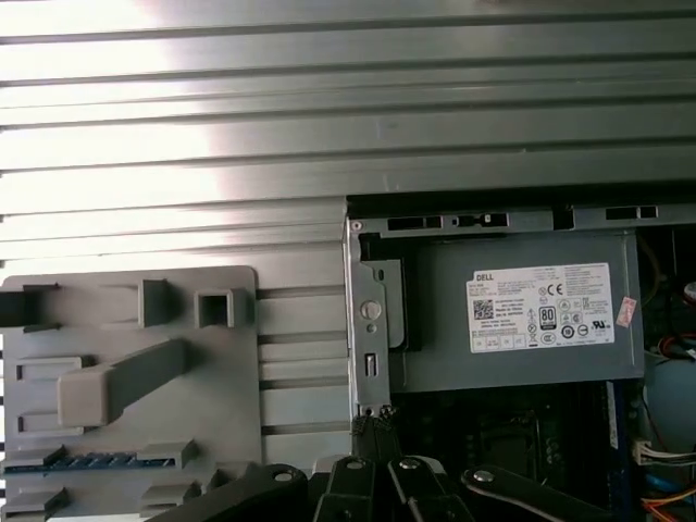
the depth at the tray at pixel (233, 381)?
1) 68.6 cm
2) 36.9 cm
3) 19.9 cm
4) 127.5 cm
2
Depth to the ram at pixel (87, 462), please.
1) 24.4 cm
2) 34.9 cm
2
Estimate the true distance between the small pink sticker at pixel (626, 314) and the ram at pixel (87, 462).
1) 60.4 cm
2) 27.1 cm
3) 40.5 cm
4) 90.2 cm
3
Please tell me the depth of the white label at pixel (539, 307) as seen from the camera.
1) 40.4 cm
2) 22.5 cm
2
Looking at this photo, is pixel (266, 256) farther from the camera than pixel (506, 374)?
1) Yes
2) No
1
